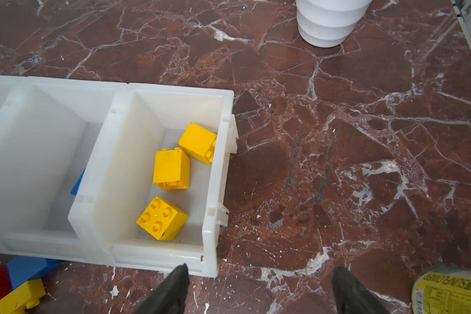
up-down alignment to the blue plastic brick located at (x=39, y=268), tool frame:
down: 107 mm
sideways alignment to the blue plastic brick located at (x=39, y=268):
left: 244 mm
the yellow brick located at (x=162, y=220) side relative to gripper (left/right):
left
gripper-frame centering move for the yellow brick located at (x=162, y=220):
left: 99 mm, then down: 53 mm
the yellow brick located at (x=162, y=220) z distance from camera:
204 mm
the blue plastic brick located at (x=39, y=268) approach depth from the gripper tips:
84 mm
